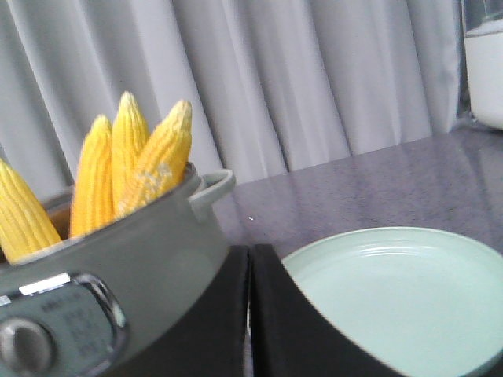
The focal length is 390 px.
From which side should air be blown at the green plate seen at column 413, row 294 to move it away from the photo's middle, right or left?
Left

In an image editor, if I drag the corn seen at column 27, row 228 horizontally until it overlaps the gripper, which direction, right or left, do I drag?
Right

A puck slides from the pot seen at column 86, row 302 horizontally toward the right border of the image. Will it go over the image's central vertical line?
Yes

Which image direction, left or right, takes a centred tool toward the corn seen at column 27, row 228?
Left

